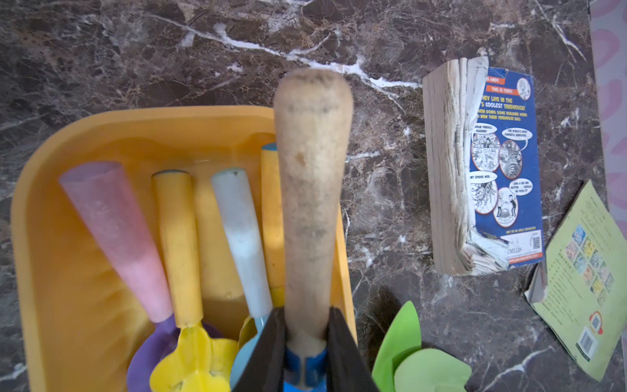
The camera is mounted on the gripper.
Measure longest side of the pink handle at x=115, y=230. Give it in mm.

98 mm

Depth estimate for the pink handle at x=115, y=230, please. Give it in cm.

11.9 cm

